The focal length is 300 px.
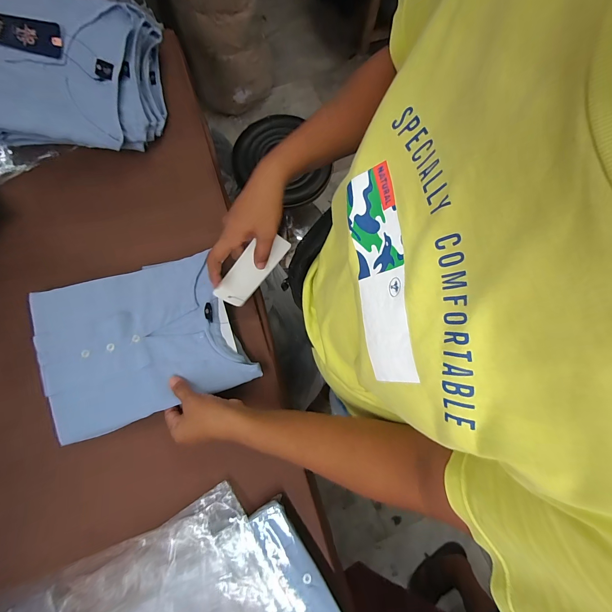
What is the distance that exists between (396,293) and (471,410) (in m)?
0.079

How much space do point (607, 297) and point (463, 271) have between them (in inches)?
2.39

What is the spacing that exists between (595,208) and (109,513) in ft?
1.779

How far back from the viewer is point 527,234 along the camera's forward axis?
0.133 metres

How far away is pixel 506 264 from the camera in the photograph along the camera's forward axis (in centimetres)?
14.0

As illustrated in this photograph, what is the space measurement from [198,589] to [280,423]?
221mm

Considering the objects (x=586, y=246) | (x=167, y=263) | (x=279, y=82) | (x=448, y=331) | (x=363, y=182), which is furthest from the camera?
(x=279, y=82)

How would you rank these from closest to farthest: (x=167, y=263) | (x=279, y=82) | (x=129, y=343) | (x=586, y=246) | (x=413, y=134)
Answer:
(x=586, y=246)
(x=413, y=134)
(x=129, y=343)
(x=167, y=263)
(x=279, y=82)

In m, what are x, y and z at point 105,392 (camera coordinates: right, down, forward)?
(-0.269, 0.116, 0.404)

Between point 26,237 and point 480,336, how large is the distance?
0.660 metres

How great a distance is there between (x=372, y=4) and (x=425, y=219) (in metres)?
1.841

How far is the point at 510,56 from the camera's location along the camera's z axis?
14.3 centimetres

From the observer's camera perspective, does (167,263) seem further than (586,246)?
Yes

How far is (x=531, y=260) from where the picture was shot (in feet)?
0.432

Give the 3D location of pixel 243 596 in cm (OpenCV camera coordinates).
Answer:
(-7.1, 33.1, 34.3)

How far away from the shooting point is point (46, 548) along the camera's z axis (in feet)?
1.206

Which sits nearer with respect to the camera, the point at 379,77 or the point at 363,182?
the point at 363,182

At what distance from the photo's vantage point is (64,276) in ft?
1.657

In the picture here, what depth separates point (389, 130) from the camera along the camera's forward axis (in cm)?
21.1

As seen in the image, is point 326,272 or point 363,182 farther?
point 326,272

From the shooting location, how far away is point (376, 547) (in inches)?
47.16

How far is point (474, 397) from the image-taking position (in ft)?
0.506

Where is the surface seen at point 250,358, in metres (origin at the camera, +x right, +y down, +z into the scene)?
(-0.082, 0.078, 0.448)
